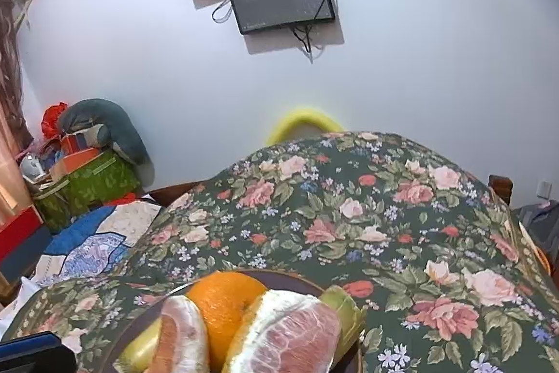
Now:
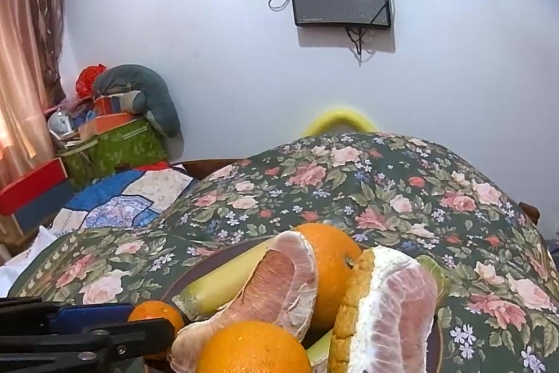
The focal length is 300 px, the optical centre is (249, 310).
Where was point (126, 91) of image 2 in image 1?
[89, 127]
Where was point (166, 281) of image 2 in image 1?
[113, 336]
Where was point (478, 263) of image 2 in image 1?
[430, 262]
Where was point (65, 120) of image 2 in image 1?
[36, 163]
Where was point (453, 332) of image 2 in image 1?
[381, 355]
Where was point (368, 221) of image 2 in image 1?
[317, 233]
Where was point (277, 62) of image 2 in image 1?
[230, 74]
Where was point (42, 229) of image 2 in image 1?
[24, 280]
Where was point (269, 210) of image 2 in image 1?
[218, 239]
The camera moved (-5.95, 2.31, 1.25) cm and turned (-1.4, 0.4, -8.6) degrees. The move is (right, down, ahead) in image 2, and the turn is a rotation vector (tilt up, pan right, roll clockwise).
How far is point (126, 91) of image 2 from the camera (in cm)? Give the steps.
Same point in image 1: (89, 127)
Lens distortion: too large to triangulate
Estimated depth ≈ 117.2 cm
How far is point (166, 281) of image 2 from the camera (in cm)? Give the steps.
Same point in image 1: (113, 336)
Lens distortion: too large to triangulate
Estimated depth ≈ 24.8 cm
